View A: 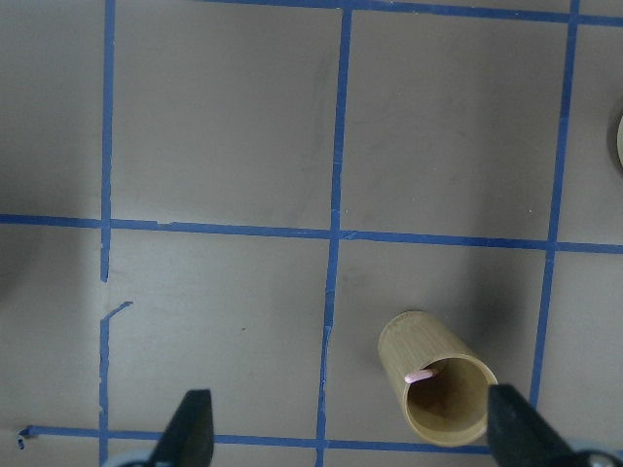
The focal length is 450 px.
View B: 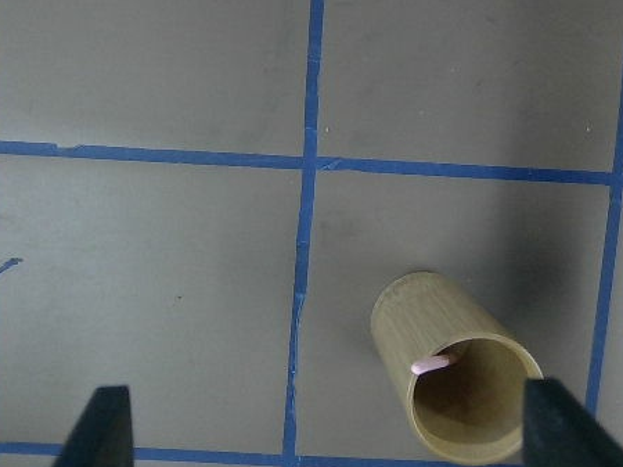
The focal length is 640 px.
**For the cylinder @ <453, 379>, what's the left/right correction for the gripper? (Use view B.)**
Right by 11.9 centimetres

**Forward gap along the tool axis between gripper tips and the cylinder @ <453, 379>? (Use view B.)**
30.3 centimetres

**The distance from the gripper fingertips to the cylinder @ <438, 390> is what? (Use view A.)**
34.6 centimetres

